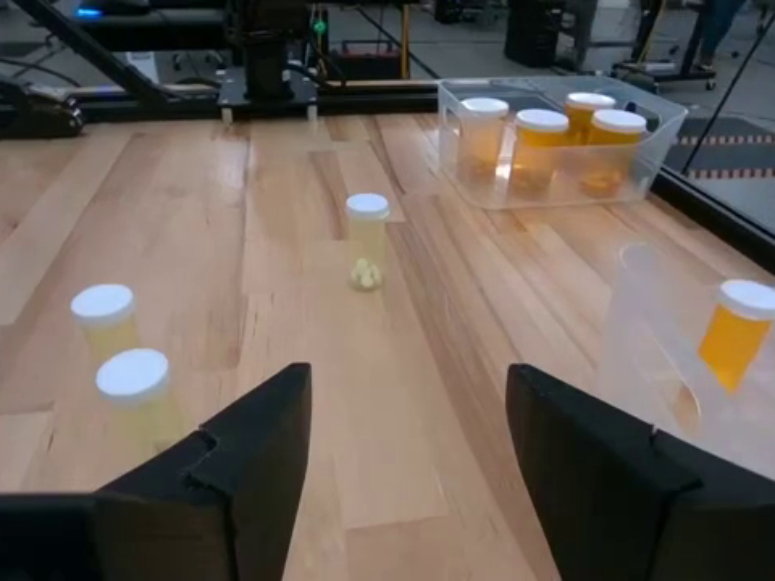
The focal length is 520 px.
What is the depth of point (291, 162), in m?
0.551
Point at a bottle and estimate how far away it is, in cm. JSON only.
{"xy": [367, 210], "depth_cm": 32.8}
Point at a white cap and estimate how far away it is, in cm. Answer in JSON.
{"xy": [134, 372], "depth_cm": 20.5}
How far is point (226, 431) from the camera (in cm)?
7.2
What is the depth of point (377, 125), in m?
0.657
